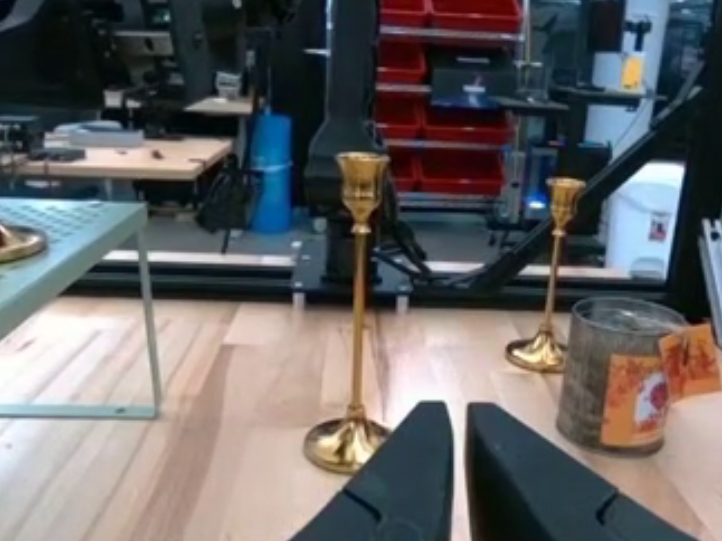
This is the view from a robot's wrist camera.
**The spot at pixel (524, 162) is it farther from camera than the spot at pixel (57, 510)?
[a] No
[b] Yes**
[b] Yes

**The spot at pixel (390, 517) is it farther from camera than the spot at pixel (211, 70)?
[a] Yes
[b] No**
[b] No

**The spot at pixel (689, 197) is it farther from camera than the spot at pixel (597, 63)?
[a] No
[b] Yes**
[a] No

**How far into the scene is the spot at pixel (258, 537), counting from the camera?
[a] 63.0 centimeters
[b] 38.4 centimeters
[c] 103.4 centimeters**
[b] 38.4 centimeters

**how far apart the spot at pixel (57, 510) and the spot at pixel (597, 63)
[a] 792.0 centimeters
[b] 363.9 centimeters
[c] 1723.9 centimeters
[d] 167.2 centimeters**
[b] 363.9 centimeters

